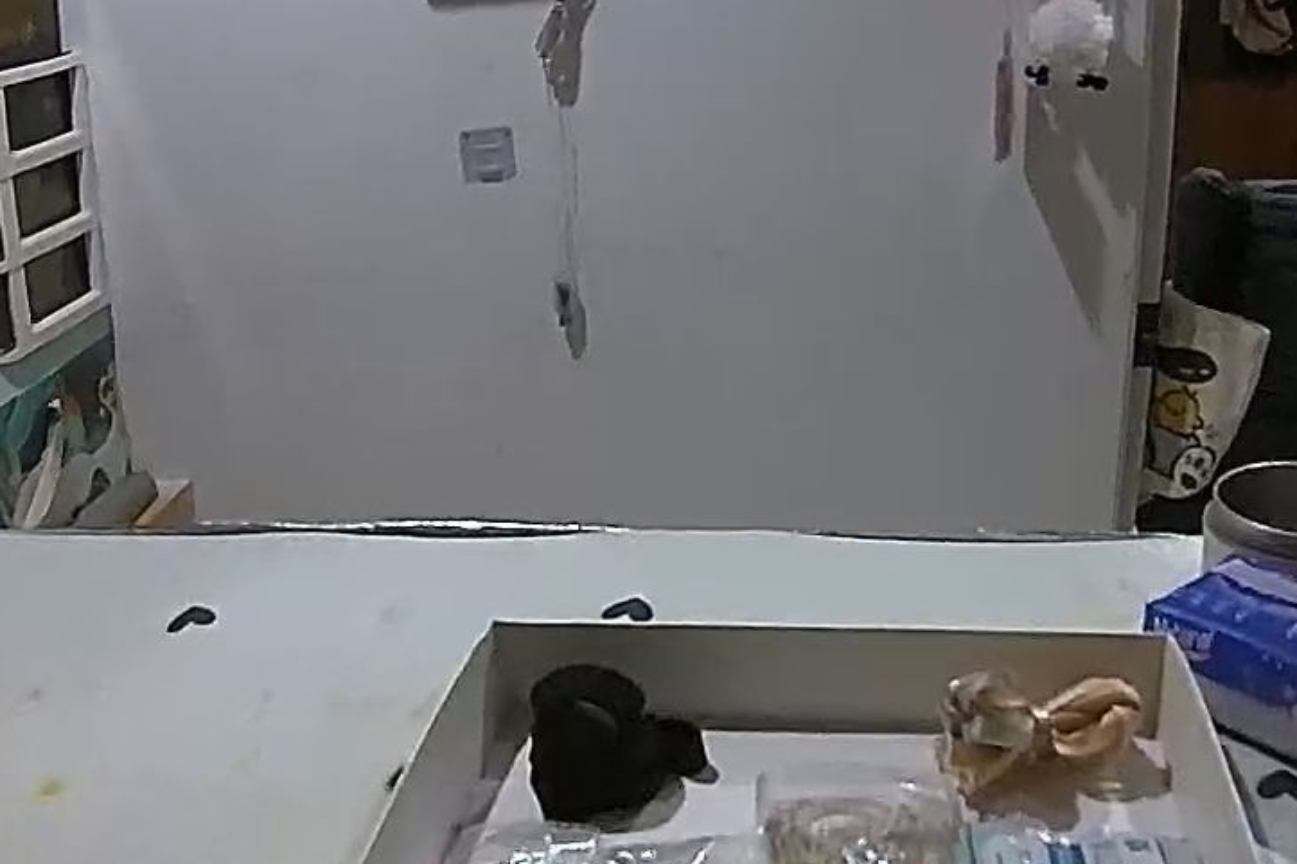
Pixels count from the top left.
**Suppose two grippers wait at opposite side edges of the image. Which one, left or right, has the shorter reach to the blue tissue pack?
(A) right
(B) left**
A

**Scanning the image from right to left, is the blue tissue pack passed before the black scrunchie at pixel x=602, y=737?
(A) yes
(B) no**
A

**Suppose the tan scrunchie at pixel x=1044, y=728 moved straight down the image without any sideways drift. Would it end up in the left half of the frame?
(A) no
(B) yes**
A

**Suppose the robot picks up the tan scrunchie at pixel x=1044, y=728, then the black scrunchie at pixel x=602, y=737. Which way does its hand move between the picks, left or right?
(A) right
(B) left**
B

